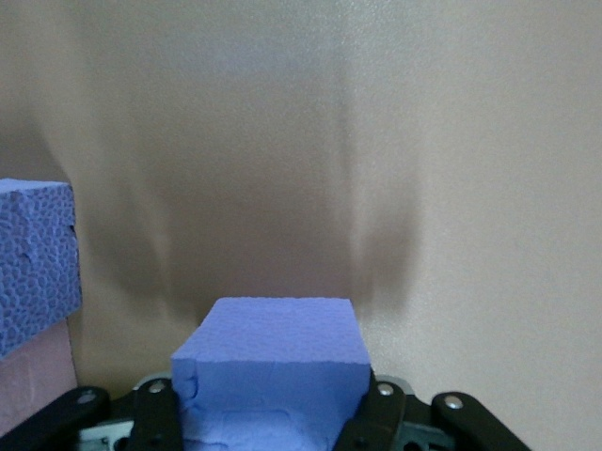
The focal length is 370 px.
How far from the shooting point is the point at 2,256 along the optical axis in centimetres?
12.3

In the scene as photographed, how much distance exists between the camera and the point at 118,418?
0.346 ft

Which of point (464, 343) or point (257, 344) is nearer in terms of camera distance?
point (257, 344)

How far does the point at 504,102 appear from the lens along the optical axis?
0.142 meters

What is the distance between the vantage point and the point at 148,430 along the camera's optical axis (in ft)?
0.282

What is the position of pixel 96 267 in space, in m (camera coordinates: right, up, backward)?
(-0.093, -0.017, -0.163)

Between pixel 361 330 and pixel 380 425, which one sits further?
pixel 361 330

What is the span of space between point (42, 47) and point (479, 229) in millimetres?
192

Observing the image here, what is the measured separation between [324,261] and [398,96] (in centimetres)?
7.4

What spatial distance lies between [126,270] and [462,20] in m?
0.172

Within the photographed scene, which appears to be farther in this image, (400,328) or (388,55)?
(400,328)

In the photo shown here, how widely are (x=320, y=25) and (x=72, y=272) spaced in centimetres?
14.6

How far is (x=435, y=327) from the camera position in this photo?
0.164 m

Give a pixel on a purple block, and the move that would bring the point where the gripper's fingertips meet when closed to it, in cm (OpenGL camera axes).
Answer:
(274, 361), offset (0.2, 2.4, 5.9)

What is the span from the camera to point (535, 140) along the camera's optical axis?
14.5cm

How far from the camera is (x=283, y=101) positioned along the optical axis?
145mm

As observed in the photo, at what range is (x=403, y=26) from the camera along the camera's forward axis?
0.138 meters

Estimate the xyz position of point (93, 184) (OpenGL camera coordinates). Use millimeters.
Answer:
(-90, 19, -155)
